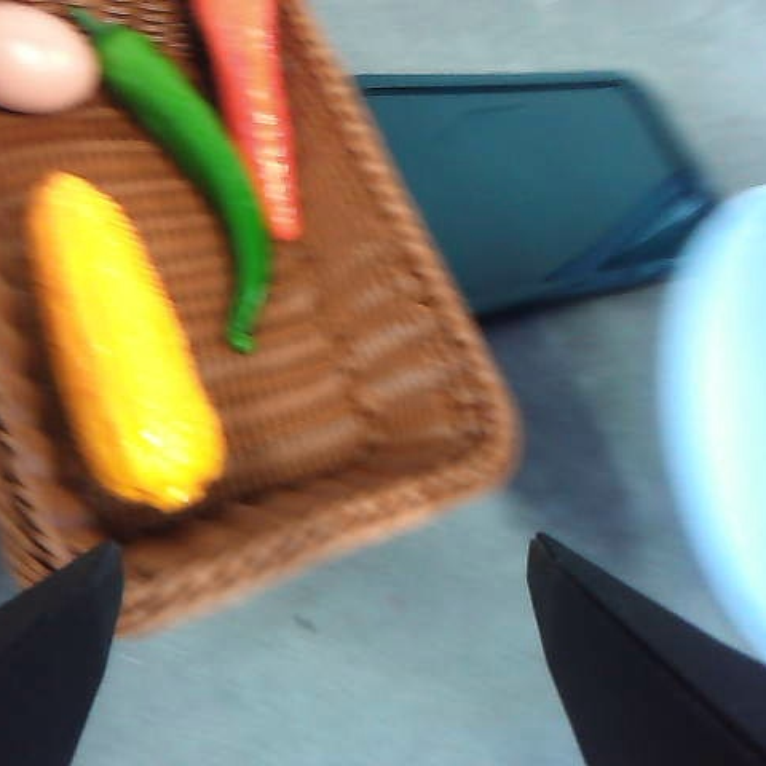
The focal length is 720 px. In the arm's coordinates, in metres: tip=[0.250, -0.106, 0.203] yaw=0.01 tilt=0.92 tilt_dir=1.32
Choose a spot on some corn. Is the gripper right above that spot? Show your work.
Corn: at (144, 422)
Going straight down, the gripper lands at: (177, 693)
Error right in the picture ≈ -0.028 m
Error up in the picture ≈ 0.079 m
Picture right, in the arm's axes = (cos(yaw), sin(yaw)) = (cos(0.01), sin(0.01)) = (1.000, 0.010)
Picture up, in the arm's axes = (-sin(yaw), cos(yaw)) = (-0.010, 1.000)
Move = error right × picture right + error up × picture up = -0.028 × (1.000, 0.010) + 0.079 × (-0.010, 1.000) = (-0.029, 0.079) m
Goal = tip + move = (0.250, -0.106) + (-0.029, 0.079) = (0.221, -0.027) m
Length of the move = √((-0.029)² + 0.079²) = 0.084 m
Lined up (within 0.02 m)? 0.084 ≥ 0.02, so no
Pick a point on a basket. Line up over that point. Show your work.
Basket: at (367, 415)
Going straight down, the gripper lands at: (177, 693)
Error right in the picture ≈ 0.073 m
Error up in the picture ≈ 0.119 m
Picture right, in the arm's axes = (cos(yaw), sin(yaw)) = (cos(0.01), sin(0.01)) = (1.000, 0.010)
Picture up, in the arm's axes = (-sin(yaw), cos(yaw)) = (-0.010, 1.000)
Move = error right × picture right + error up × picture up = 0.073 × (1.000, 0.010) + 0.119 × (-0.010, 1.000) = (0.072, 0.120) m
Goal = tip + move = (0.250, -0.106) + (0.072, 0.120) = (0.322, 0.014) m
Length of the move = √(0.072² + 0.120²) = 0.140 m
Already lined up (within 0.02 m)? 0.140 ≥ 0.02, so no
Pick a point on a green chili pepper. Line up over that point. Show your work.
Green chili pepper: at (144, 78)
Going straight down, the gripper lands at: (177, 693)
Error right in the picture ≈ -0.048 m
Error up in the picture ≈ 0.250 m
Picture right, in the arm's axes = (cos(yaw), sin(yaw)) = (cos(0.01), sin(0.01)) = (1.000, 0.010)
Picture up, in the arm's axes = (-sin(yaw), cos(yaw)) = (-0.010, 1.000)
Move = error right × picture right + error up × picture up = -0.048 × (1.000, 0.010) + 0.250 × (-0.010, 1.000) = (-0.051, 0.250) m
Goal = tip + move = (0.250, -0.106) + (-0.051, 0.250) = (0.199, 0.144) m
Length of the move = √((-0.051)² + 0.250²) = 0.255 m
Already lined up (within 0.02 m)? 0.255 ≥ 0.02, so no
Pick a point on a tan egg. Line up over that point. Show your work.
Tan egg: at (19, 56)
Going straight down, the gripper lands at: (177, 693)
Error right in the picture ≈ -0.099 m
Error up in the picture ≈ 0.238 m
Picture right, in the arm's axes = (cos(yaw), sin(yaw)) = (cos(0.01), sin(0.01)) = (1.000, 0.010)
Picture up, in the arm's axes = (-sin(yaw), cos(yaw)) = (-0.010, 1.000)
Move = error right × picture right + error up × picture up = -0.099 × (1.000, 0.010) + 0.238 × (-0.010, 1.000) = (-0.101, 0.237) m
Goal = tip + move = (0.250, -0.106) + (-0.101, 0.237) = (0.149, 0.131) m
Length of the move = √((-0.101)² + 0.237²) = 0.258 m
Already lined up (within 0.02 m)? 0.258 ≥ 0.02, so no
